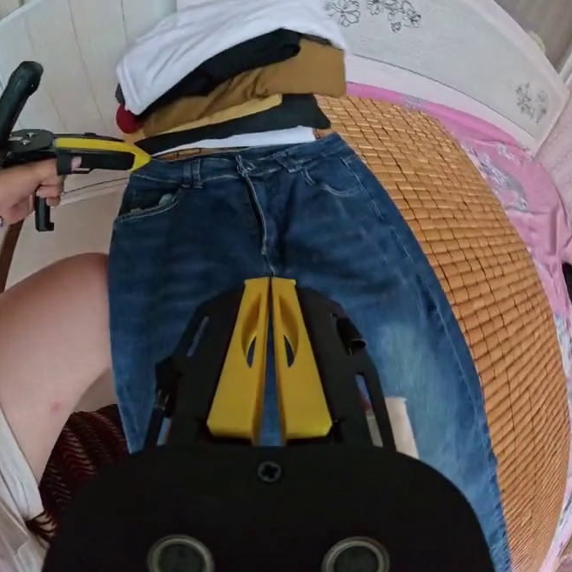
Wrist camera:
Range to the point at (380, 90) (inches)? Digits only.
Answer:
22.8
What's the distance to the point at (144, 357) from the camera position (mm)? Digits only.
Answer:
231
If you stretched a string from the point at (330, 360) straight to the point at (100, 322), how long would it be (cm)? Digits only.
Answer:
29.9
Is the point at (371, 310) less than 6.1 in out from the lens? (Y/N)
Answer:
N.
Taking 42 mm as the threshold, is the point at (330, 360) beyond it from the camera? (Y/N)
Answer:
Y.
